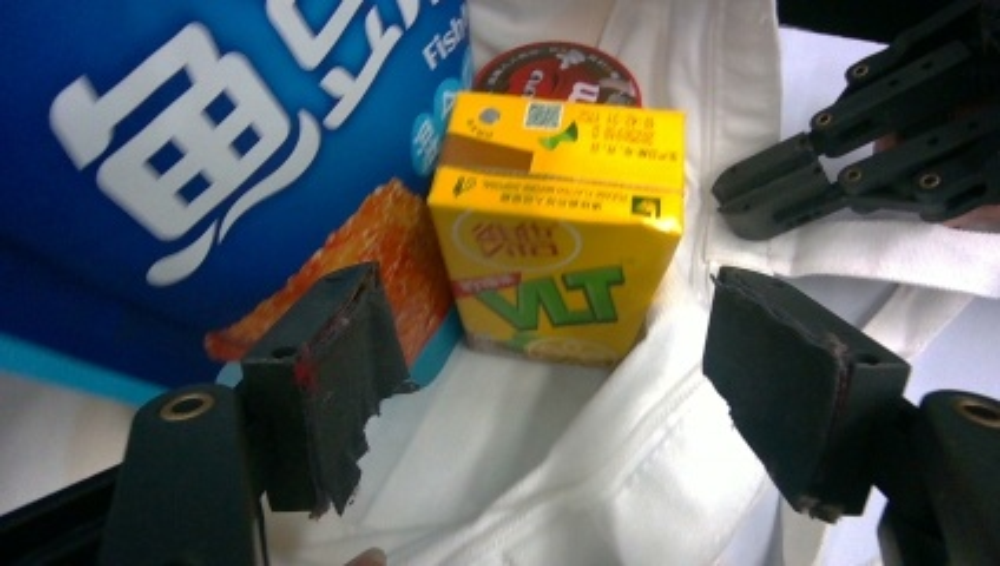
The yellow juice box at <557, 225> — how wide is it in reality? Approximately 6.1 cm
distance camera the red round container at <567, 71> Approximately 19.1 cm
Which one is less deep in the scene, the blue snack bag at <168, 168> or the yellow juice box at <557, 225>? The blue snack bag
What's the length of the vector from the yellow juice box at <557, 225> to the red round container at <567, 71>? Approximately 9.2 cm
